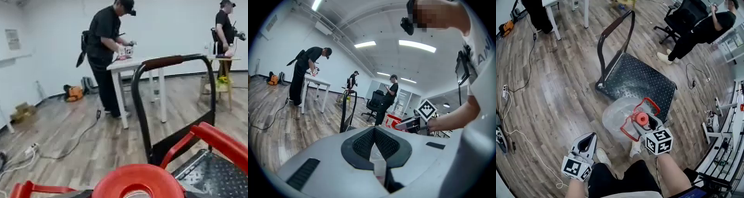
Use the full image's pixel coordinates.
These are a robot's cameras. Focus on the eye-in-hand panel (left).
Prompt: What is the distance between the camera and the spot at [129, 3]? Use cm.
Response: 145.9 centimeters

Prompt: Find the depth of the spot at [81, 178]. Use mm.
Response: 1046 millimeters

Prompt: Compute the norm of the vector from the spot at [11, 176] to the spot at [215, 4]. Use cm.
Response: 527.6 centimeters

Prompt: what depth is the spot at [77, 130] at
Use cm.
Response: 187.3 centimeters

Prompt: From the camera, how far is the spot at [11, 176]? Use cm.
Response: 118.4 centimeters

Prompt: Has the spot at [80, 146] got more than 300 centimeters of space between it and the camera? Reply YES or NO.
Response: NO

